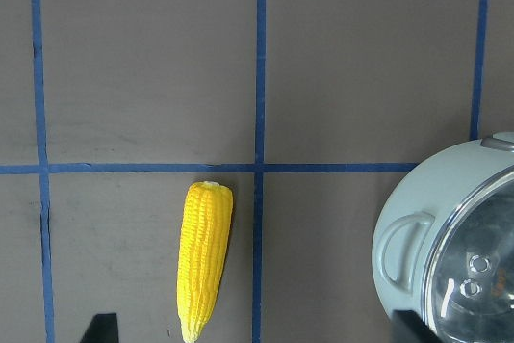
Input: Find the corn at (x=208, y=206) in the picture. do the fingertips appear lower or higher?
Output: lower
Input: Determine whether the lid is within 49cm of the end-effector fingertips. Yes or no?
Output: yes
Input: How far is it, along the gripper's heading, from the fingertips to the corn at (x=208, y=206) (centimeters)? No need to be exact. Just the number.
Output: 30
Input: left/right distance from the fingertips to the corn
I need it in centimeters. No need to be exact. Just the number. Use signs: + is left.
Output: 2
